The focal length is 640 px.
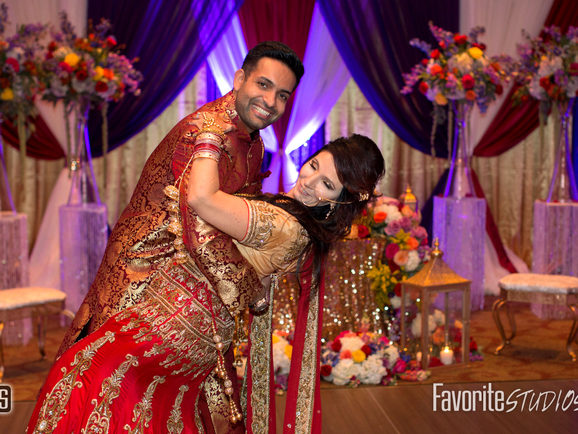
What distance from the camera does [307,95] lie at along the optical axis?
6642mm

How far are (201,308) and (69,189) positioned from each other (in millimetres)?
4802

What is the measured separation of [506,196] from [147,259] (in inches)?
226

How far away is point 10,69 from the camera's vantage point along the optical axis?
4.61 meters

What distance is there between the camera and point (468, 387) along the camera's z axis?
12.7 feet

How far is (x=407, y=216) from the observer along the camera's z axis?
4.56 metres

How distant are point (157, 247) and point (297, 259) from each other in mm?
475

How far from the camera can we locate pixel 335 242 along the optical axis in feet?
7.30

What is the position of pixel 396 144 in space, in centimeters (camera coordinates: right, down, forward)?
(116, -78, 687)

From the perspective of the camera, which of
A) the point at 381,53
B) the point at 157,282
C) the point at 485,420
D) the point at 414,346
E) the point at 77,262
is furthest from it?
the point at 381,53

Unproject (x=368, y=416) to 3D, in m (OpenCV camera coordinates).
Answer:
(0.43, 1.08, 3.47)

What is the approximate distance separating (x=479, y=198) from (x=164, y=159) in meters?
4.61

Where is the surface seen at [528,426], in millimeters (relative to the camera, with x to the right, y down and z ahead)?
(1243, 1084, 3321)

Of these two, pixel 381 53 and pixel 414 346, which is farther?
pixel 381 53

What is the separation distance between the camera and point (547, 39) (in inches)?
224

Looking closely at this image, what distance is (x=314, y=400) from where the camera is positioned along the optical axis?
2311mm

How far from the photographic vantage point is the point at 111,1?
20.7ft

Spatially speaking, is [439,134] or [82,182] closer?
[82,182]

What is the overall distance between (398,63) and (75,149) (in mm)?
3350

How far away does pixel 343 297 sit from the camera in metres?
4.43

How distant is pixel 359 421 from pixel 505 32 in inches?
193

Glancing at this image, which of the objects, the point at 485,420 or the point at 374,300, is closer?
the point at 485,420

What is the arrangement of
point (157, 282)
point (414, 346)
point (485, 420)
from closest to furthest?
point (157, 282) → point (485, 420) → point (414, 346)
